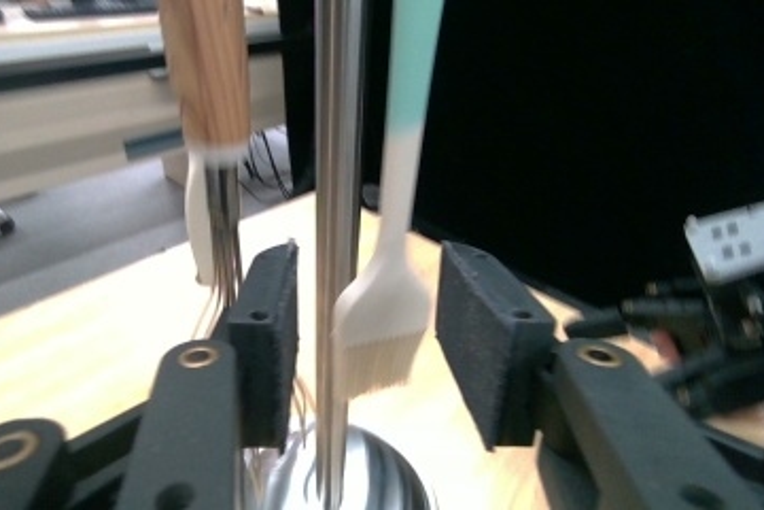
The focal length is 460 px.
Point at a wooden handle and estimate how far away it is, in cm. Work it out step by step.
Location: (202, 24)
Opposite edges: (170, 75), (246, 70)
Span in pixels = √((246 − 170)² + (75 − 70)²) = 76 px
True span ≈ 1.8 cm
Distance = focal length × true span ÷ span in pixels = 460 × 1.8 ÷ 76 = 10.9 cm
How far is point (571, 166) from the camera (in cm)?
105.2
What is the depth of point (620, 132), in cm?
94.1
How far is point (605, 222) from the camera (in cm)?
104.8
